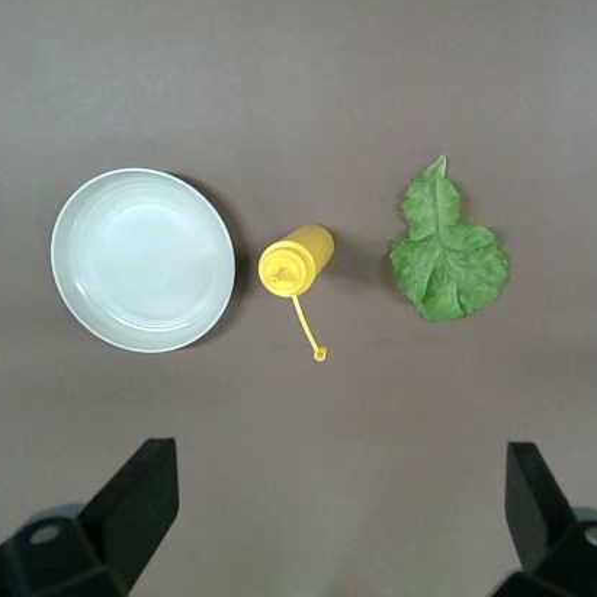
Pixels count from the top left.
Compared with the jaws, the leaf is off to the right.
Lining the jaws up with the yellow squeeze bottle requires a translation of 0.060 m to the left and 0.017 m up.
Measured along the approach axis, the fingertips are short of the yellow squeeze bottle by 0.290 m.
